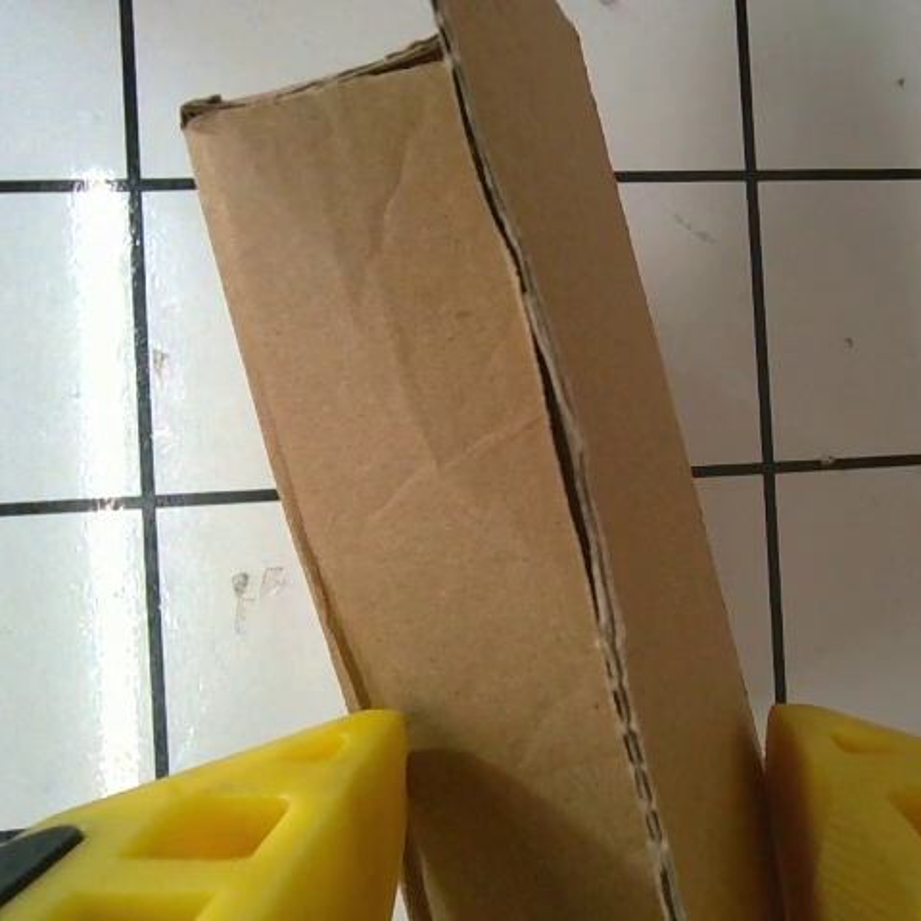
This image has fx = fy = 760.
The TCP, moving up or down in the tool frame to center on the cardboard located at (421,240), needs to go 2.2 inches up.
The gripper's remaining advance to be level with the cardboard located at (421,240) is 0.9 inches.
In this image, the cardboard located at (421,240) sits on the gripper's left.
